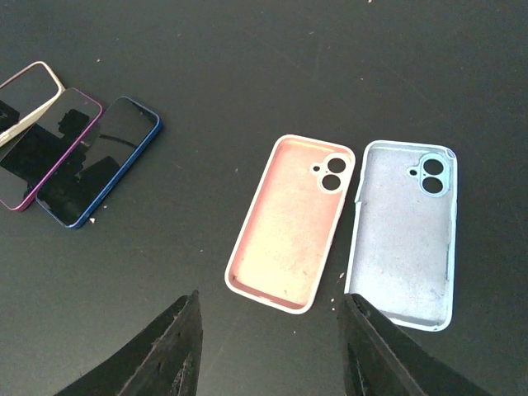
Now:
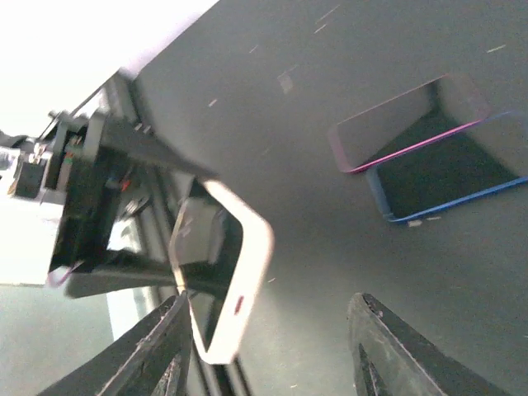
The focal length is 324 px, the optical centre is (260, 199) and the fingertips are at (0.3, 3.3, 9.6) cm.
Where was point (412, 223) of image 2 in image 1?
[91, 219]
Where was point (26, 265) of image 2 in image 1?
out of view
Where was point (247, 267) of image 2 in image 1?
out of view
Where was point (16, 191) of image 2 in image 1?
out of view
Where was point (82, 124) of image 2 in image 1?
out of view
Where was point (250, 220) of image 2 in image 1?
out of view
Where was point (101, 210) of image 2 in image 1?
out of view
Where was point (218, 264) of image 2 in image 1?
out of view
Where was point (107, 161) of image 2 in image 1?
out of view
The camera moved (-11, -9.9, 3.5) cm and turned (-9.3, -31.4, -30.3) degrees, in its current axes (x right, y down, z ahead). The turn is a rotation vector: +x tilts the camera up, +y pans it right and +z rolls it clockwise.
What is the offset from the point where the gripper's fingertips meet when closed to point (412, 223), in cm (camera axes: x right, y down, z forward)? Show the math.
Match in image 1: (91, 219)
Lens distortion: small
Corrected for the turn = (91, 219) rotated by (9.3, 31.4, 30.3) degrees = (298, 132)
Parallax in x = 298 - 412 = -114 px
Pixels from centre = 298 - 260 = 38 px
Depth = (focal length × move right - pixels from centre × move ahead) / parallax = (324 × (-11) - 38 × 3.5) / (-114) = (-3564 - 133) / (-114) = -3697 / (-114) = 32.4 cm
Right of the camera = (x - centre x) × depth / focal length = (412 - 260) × 32.4 / 324 = 15.2 cm
Down from the camera = (y - centre y) × depth / focal length = (223 - 199) × 32.4 / 324 = 2.4 cm
From the fingertips = (right, down, depth) - fingertips = (15.2, 2.4, 32.4) - (0.3, 3.3, 9.6) = (14.9, -0.9, 22.8) cm
If I closed now, would that point be between the fingertips? no
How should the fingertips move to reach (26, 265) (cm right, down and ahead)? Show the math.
Match in image 1: out of view, so can't triangulate
Estimated depth ≈ 14.5 cm
Right of the camera = (x - centre x) × depth / focal length = (26 - 260) × 14.5 / 324 = -10.5 cm
Down from the camera = (y - centre y) × depth / focal length = (265 - 199) × 14.5 / 324 = 3.0 cm
From the fingertips = (right, down, depth) - fingertips = (-10.5, 3.0, 14.5) - (0.3, 3.3, 9.6) = (-10.8, -0.3, 4.9) cm
If I closed now, would that point be between the fingertips? no
